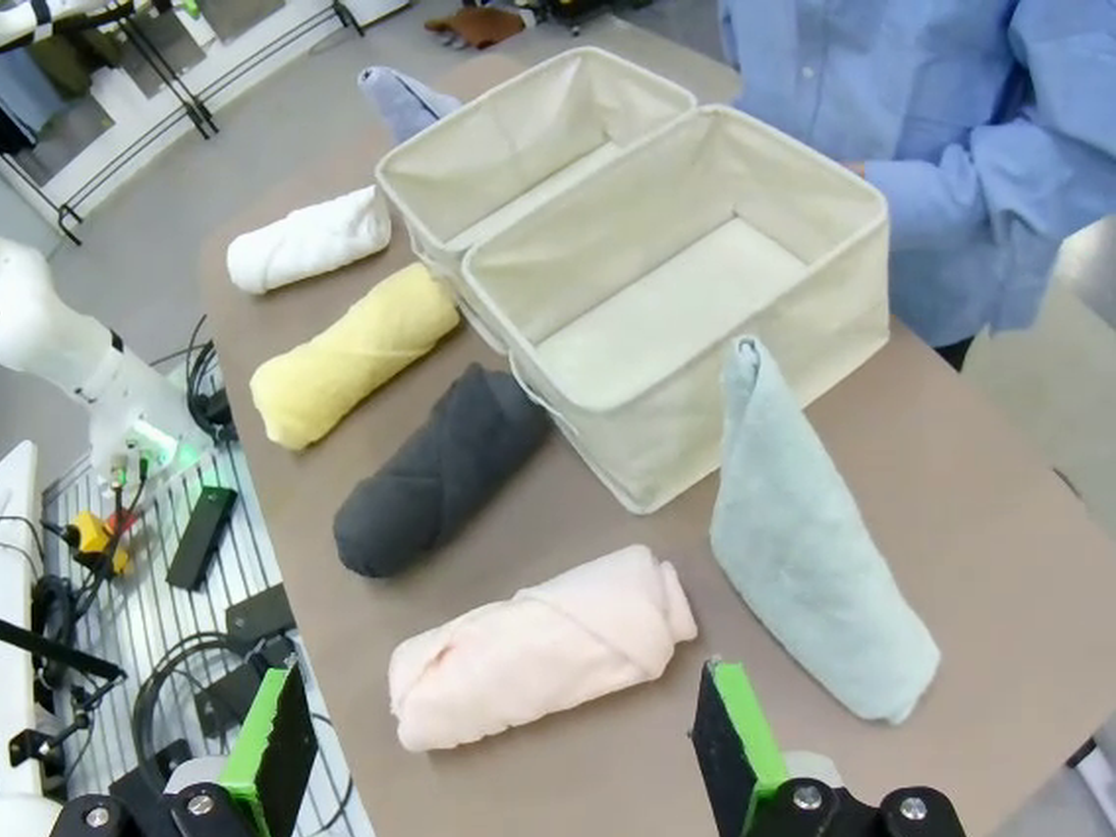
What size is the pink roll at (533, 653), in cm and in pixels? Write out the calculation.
True size ≈ 21.3 cm
Opposite edges: (391, 706), (684, 597)
Apparent size = √((684 - 391)² + (706 - 597)²) = 313 px
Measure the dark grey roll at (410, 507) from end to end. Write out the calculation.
True size ≈ 20.1 cm
Opposite edges: (351, 571), (520, 390)
Apparent size = √((520 - 351)² + (571 - 390)²) = 248 px
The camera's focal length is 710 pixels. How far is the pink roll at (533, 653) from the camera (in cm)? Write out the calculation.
Distance = focal length × true size / apparent size = 710 × 21.3 / 313 = 48.3 cm
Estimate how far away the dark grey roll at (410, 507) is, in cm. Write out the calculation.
Distance = focal length × true size / apparent size = 710 × 20.1 / 248 = 57.5 cm
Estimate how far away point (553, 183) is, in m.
0.774
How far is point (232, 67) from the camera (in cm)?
363.3
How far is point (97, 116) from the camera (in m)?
3.395
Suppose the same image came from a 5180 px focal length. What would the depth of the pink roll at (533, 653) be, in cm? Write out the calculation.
Distance = focal length × true size / apparent size = 5180 × 21.3 / 313 = 352.5 cm
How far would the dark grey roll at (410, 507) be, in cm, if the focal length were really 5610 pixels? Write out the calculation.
Distance = focal length × true size / apparent size = 5610 × 20.1 / 248 = 454.7 cm
